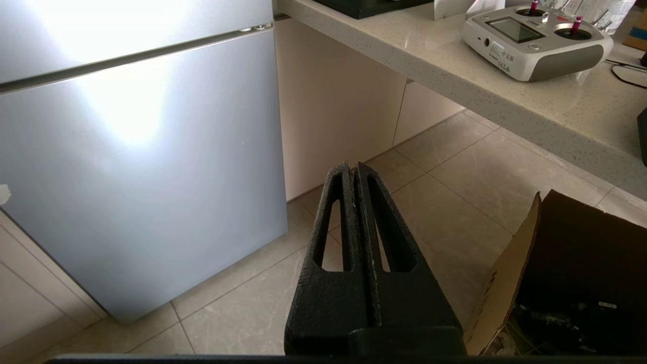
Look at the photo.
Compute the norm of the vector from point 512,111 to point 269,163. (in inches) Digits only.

27.2

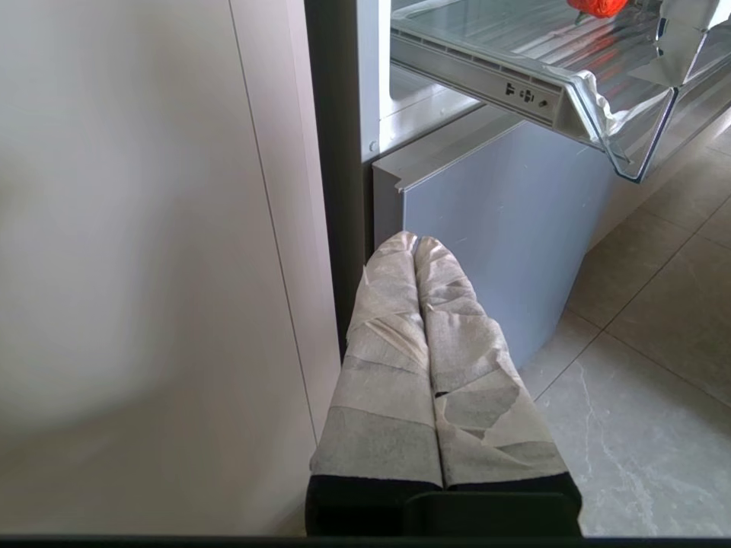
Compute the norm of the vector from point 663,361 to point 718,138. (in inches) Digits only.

49.2

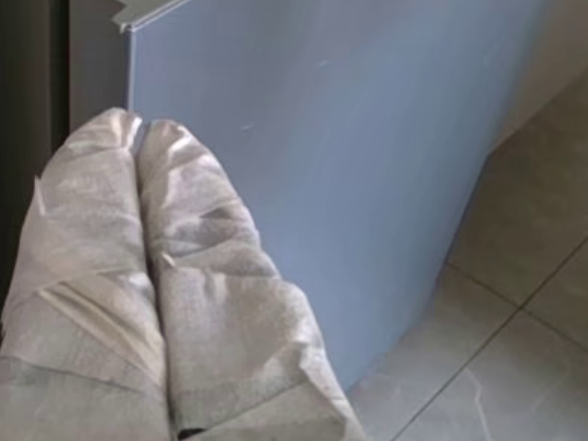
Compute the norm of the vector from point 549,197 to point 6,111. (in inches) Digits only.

47.1

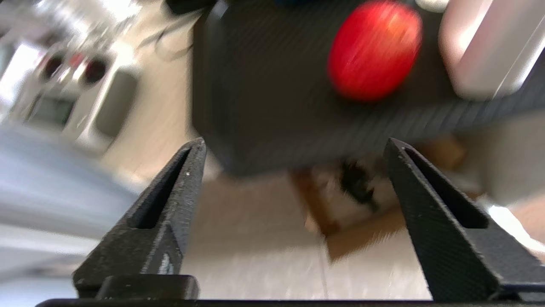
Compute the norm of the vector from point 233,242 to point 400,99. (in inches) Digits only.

40.4

